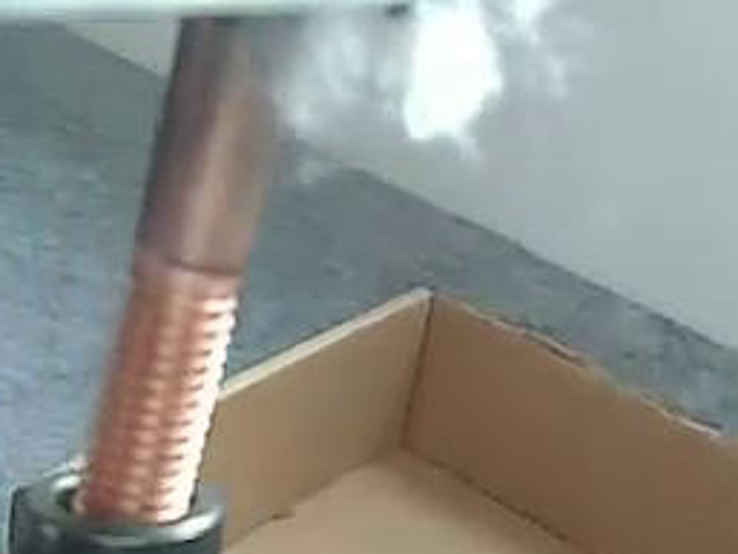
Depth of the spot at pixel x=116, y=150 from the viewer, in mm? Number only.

550

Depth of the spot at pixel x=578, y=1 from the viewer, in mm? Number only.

505

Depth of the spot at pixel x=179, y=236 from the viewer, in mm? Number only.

105

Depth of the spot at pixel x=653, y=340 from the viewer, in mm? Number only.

486

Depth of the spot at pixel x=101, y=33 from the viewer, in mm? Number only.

673

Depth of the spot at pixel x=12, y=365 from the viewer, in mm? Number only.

384

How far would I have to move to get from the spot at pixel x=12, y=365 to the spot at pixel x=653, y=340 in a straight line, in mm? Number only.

233

